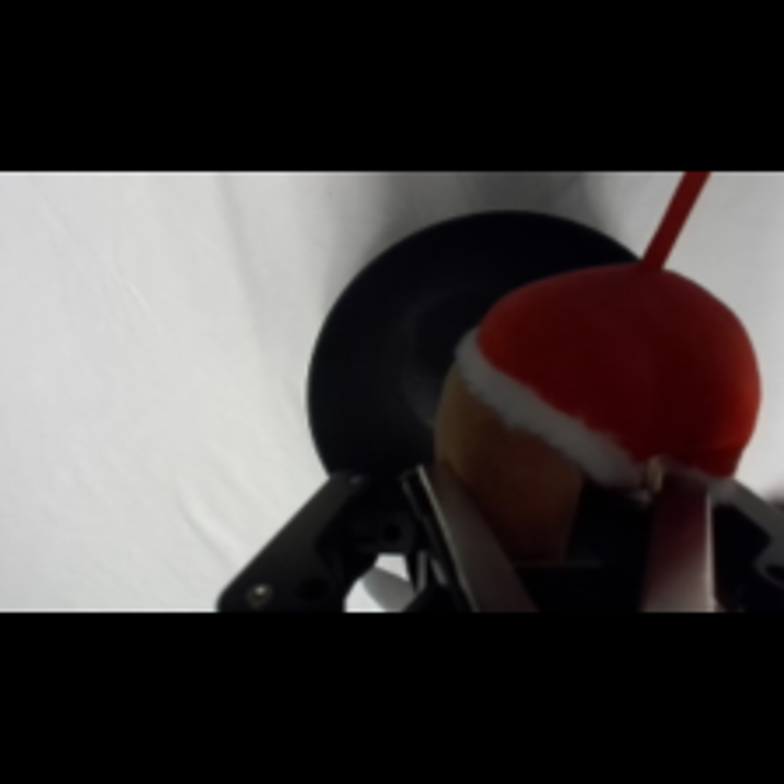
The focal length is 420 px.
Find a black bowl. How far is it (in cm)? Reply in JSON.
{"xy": [383, 362], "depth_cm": 24.3}
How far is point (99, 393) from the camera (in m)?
0.29
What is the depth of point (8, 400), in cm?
29.7
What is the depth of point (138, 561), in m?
0.33
